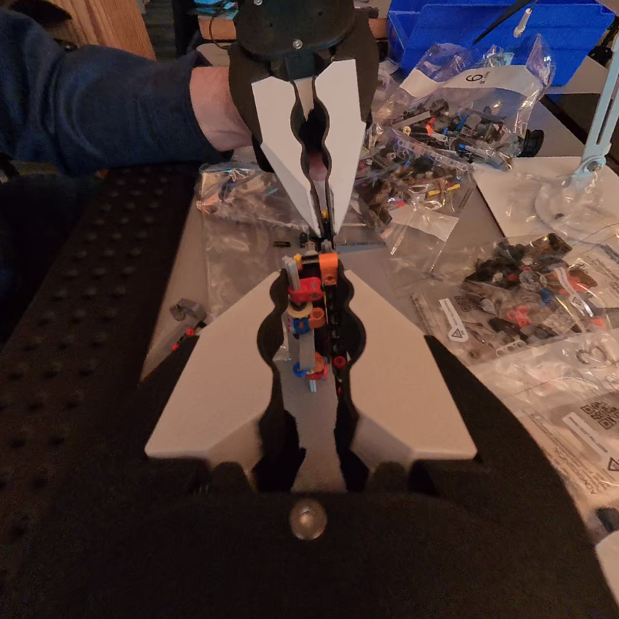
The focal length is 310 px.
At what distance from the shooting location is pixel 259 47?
18.3cm

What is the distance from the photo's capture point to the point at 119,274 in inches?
10.26

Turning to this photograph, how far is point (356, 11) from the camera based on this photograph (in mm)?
183

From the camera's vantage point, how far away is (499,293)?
25.8 cm

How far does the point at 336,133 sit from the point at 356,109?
18 millimetres

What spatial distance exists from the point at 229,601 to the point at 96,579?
19mm

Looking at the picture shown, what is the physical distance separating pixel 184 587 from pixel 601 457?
0.234 meters

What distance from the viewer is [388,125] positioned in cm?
40.8

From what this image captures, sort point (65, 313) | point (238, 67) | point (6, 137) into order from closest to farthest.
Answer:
point (238, 67) → point (65, 313) → point (6, 137)

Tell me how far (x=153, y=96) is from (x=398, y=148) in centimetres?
26.9

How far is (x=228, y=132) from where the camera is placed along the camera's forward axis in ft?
1.036

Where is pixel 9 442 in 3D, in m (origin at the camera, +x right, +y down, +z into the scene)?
(-0.178, 0.079, 0.188)

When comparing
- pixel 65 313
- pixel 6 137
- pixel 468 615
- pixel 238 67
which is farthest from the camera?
pixel 6 137

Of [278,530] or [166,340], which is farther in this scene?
[166,340]

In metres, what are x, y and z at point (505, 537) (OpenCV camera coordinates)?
(0.030, 0.035, 0.048)

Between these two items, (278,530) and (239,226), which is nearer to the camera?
(278,530)

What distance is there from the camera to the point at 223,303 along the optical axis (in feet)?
0.871

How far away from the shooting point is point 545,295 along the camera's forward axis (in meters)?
0.251

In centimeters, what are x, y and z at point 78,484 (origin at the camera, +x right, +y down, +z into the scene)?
(-4.2, 3.2, 5.8)

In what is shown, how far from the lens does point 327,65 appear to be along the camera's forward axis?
0.180 m

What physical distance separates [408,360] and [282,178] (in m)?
0.139

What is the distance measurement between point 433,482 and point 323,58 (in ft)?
0.719

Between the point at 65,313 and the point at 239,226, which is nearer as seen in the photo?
the point at 65,313
